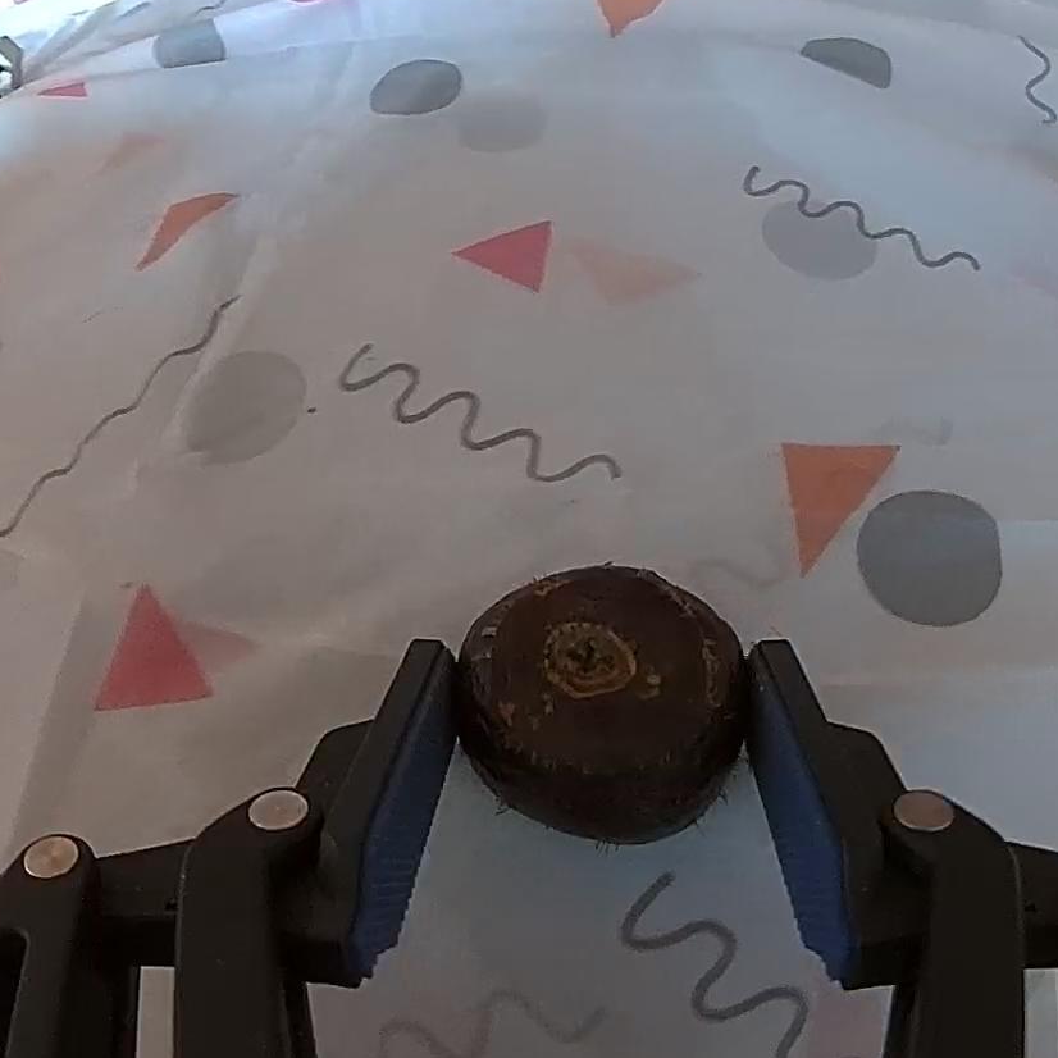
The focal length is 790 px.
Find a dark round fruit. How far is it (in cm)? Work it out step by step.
Position in the image: (597, 691)
Edges: (467, 639), (733, 759)
Span in the image = √((733 - 467)² + (759 - 639)²) = 292 px
Actual span ≈ 4.2 cm
Distance = focal length × actual span / span in the image = 790 × 4.2 / 292 = 11.4 cm
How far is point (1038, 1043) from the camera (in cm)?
8.7
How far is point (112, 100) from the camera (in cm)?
23.0
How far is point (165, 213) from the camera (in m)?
0.205
